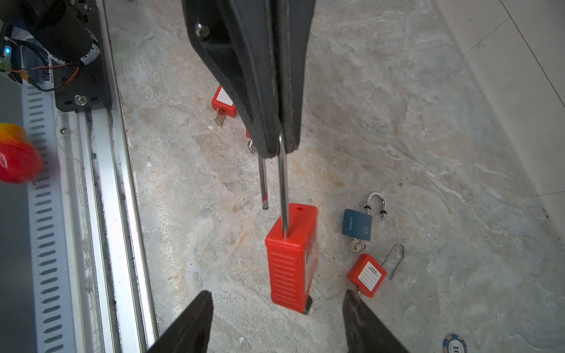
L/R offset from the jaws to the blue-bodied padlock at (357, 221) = Right: 14.1 cm
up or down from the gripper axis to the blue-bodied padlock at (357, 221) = Down
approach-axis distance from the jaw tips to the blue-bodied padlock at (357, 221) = 20.0 cm
